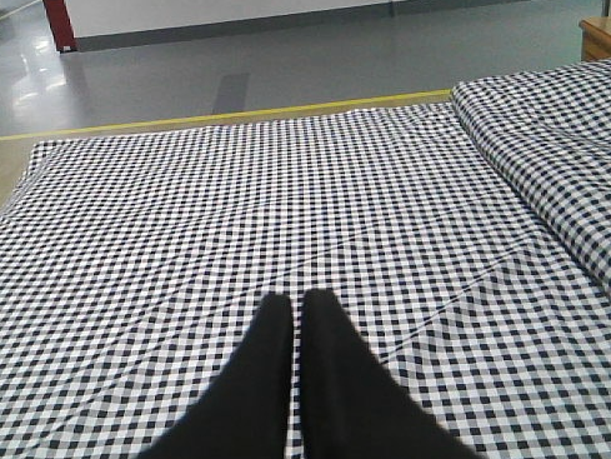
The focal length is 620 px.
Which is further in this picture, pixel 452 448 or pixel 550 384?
pixel 550 384

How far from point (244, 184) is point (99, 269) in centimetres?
33.8

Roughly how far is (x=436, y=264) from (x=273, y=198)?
368 millimetres

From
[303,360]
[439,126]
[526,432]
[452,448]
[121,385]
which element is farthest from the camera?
[439,126]

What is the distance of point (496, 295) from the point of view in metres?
0.824

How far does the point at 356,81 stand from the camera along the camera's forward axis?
3316 millimetres

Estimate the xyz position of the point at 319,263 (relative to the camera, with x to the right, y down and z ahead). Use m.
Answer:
(0.021, 0.051, 0.947)

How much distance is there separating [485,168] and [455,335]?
0.473 metres

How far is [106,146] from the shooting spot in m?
1.498

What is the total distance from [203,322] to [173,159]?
61.7 cm

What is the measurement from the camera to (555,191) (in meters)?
0.941

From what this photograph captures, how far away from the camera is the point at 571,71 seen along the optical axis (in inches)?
52.56

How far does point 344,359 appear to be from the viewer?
9.1 cm

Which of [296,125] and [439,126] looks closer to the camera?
[439,126]

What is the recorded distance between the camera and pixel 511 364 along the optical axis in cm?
72.1

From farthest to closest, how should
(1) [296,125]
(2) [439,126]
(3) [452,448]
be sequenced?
1. (1) [296,125]
2. (2) [439,126]
3. (3) [452,448]

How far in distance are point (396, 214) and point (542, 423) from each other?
456 millimetres

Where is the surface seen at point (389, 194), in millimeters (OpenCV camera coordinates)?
(151, -63, 1108)

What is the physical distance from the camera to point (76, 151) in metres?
1.497

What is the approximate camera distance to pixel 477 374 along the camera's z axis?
0.715 m

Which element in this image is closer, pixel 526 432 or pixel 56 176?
pixel 526 432

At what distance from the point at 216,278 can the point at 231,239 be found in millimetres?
110

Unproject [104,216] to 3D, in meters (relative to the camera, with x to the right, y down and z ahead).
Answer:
(-0.382, -0.024, 1.174)
